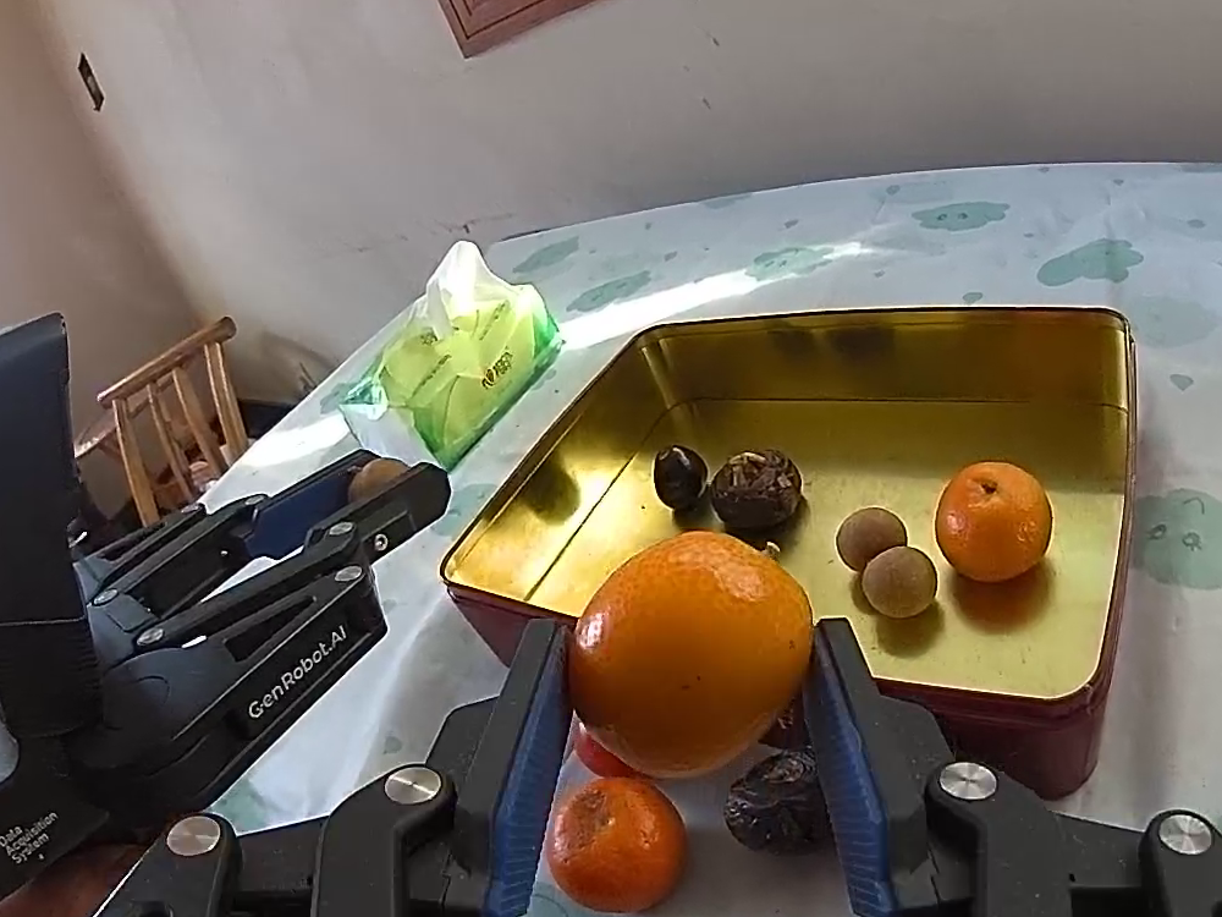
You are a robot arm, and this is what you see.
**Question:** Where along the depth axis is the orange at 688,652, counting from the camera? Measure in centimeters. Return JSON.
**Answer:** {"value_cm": 10.1}

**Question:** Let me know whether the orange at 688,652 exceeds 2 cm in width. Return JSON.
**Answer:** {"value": true}

